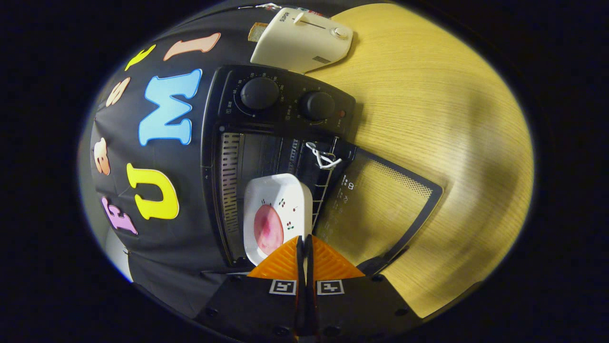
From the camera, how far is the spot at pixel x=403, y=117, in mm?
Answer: About 142 mm
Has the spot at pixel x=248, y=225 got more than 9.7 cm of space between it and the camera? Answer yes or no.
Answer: Yes
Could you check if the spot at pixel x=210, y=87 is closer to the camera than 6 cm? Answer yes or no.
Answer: No
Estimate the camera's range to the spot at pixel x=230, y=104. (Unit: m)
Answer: About 0.117 m
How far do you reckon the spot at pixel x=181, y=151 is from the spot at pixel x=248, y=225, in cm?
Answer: About 53.6 cm
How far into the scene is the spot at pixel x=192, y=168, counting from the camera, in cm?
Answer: About 52.7 cm
